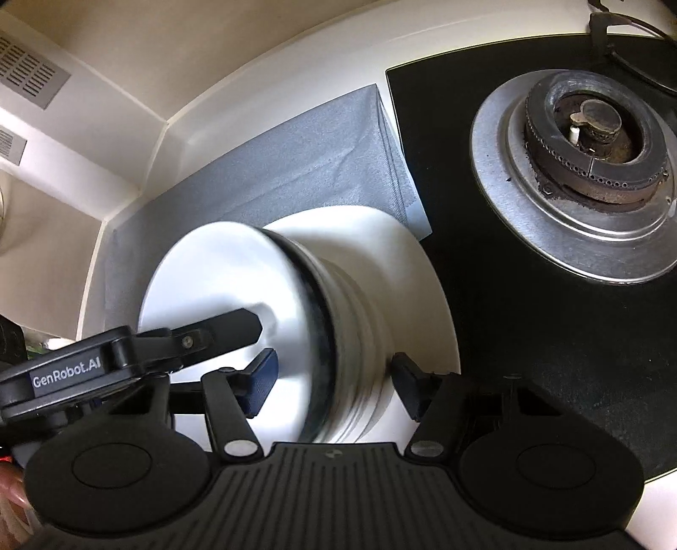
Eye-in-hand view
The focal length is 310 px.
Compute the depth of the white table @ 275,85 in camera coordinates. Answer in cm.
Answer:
39 cm
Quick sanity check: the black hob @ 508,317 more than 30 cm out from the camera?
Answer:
nope
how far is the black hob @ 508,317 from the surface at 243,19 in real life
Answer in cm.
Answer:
47 cm
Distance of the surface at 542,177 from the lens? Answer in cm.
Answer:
18 cm
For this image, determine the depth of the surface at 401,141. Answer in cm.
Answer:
26 cm
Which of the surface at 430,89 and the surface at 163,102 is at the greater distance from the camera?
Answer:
the surface at 163,102
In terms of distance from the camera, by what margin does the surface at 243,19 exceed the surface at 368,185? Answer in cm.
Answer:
5 cm
